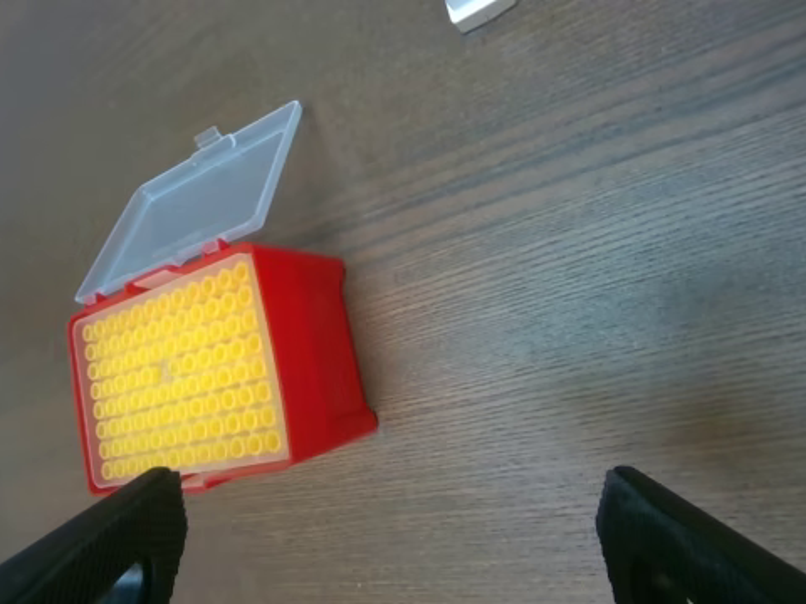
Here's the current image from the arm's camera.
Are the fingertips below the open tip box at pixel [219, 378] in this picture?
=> yes
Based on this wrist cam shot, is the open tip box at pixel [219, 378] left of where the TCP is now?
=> yes
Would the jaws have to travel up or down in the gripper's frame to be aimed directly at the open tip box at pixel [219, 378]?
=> down
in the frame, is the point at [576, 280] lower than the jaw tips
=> no
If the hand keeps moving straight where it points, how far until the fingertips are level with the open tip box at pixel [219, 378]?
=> around 10 cm
